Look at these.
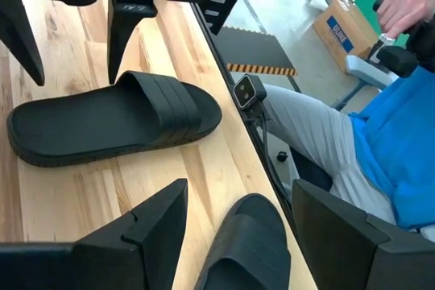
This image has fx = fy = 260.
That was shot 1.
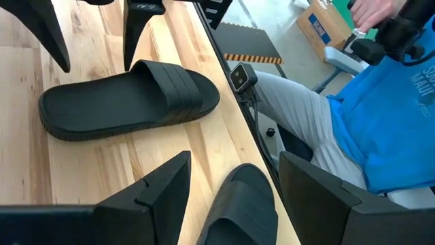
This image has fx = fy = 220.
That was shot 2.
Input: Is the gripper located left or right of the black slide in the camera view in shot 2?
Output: right
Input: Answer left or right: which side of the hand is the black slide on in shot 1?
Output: left
